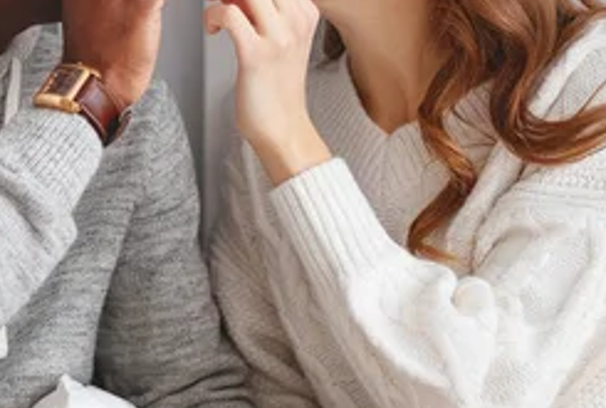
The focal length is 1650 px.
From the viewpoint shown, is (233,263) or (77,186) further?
(233,263)

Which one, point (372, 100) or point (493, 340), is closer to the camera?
point (493, 340)

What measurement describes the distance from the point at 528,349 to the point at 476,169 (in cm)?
20

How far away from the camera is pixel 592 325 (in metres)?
1.39

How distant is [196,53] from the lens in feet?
5.65

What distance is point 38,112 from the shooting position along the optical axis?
1209mm

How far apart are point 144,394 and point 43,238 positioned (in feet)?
1.30

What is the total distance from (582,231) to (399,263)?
0.50ft

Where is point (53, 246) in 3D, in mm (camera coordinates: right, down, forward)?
(-181, 31, 1189)

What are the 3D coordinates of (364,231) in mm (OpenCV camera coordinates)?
(50, 22, 1364)

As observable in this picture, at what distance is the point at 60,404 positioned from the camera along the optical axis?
1318mm

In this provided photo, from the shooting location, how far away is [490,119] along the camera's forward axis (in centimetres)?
147

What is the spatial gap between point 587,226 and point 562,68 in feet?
0.50

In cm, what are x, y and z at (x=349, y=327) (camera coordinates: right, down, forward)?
(4, 10, 136)

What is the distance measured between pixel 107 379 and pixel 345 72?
1.24 feet

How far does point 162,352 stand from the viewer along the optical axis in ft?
4.98

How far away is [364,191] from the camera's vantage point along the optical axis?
5.08 feet

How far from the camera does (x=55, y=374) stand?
4.61ft

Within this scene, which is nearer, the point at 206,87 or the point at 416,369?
the point at 416,369

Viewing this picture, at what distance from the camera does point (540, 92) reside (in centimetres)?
144

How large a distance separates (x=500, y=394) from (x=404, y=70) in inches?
13.9
